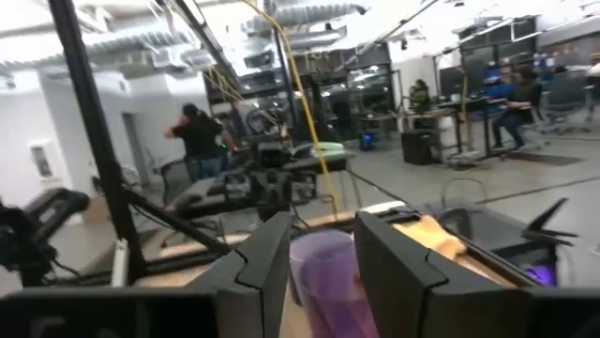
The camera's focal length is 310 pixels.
[request] How far is the purple cup at 323,268 from my fingertips, in cm? Tell me briefly.
[reply] Close to 19 cm.
